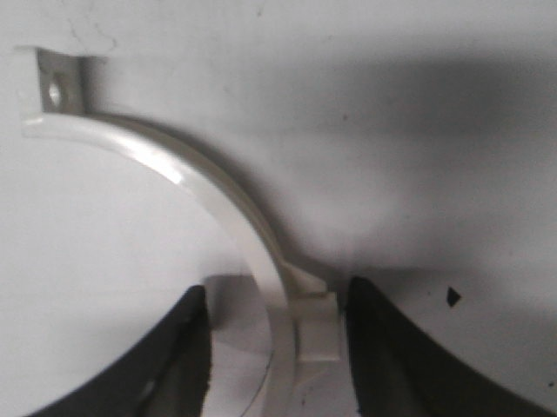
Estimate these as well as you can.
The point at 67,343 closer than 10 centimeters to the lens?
No
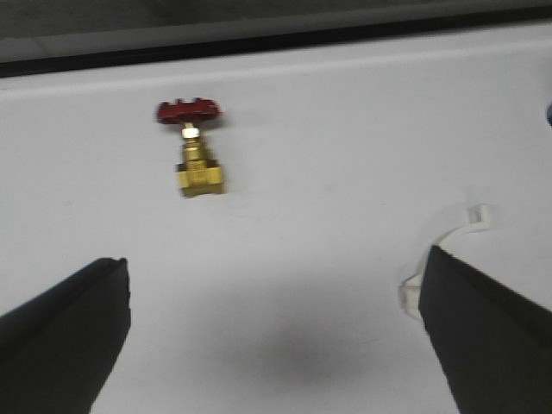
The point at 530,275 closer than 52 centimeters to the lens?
Yes
